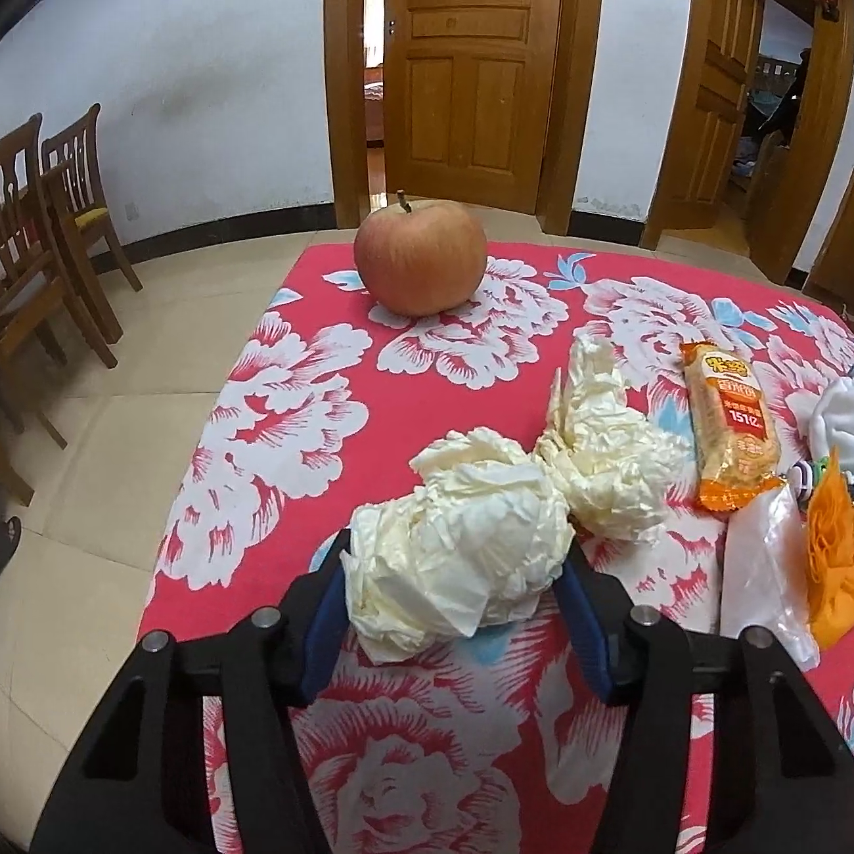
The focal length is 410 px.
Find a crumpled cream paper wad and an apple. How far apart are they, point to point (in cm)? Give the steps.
Crumpled cream paper wad: pixel (460, 546), depth ≈ 8.8 cm
Apple: pixel (422, 257), depth ≈ 17.7 cm
Offset across the image ≈ 11.0 cm
Depth offset = 17.7 − 8.8 = 8.9 cm
Straight-line distance = √(offset across the image² + depth offset²) = √(11.0² + 8.9²) = 14.1 cm
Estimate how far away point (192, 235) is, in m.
1.446
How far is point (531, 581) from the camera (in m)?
0.094
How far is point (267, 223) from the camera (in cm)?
147.3
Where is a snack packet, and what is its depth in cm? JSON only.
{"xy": [729, 427], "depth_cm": 14.7}
